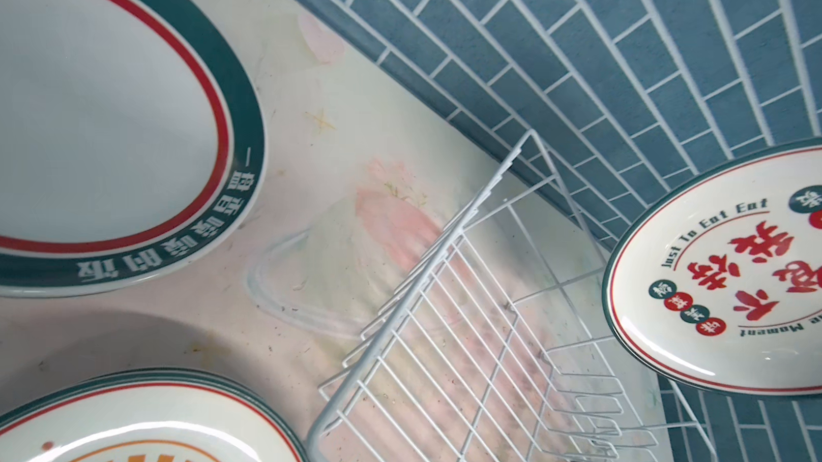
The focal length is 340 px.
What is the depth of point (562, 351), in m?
0.486
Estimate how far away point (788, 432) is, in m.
0.579
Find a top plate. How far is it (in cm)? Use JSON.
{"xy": [747, 267], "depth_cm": 24.7}
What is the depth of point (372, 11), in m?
0.379
